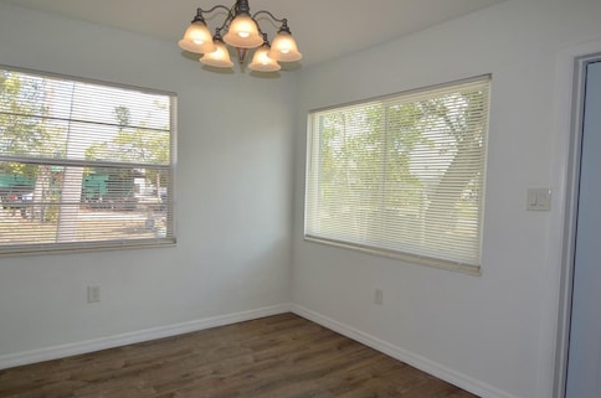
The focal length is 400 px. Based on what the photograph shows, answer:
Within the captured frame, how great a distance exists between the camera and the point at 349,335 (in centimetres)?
358

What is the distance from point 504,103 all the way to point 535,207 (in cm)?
68

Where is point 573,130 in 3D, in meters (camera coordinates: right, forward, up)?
(1.53, 2.26, 0.38)

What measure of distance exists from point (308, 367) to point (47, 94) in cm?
280

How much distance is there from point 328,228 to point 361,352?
1.21 metres

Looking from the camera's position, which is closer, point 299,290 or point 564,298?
point 564,298

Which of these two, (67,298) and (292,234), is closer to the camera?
(67,298)

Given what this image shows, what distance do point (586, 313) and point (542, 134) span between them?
42.0 inches

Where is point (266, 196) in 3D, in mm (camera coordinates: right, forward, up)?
(-350, 4095, 20)

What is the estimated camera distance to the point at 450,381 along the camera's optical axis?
2.76m

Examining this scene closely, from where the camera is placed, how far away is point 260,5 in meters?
2.67

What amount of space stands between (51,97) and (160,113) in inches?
31.4

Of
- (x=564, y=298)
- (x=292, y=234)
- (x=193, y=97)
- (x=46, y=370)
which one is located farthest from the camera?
(x=292, y=234)

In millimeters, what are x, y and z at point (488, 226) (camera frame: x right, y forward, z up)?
(1233, 2610, -182)

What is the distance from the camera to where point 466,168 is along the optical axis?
278cm

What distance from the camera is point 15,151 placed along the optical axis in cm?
284

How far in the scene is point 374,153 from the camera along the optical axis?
3.46 metres

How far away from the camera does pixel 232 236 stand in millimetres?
3863

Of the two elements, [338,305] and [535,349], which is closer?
[535,349]

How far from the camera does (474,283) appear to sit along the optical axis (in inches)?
105

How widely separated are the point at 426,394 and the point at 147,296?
2.34 m

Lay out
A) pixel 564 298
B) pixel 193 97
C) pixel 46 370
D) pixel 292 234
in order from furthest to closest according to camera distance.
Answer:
1. pixel 292 234
2. pixel 193 97
3. pixel 46 370
4. pixel 564 298

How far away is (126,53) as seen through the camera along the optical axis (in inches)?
127
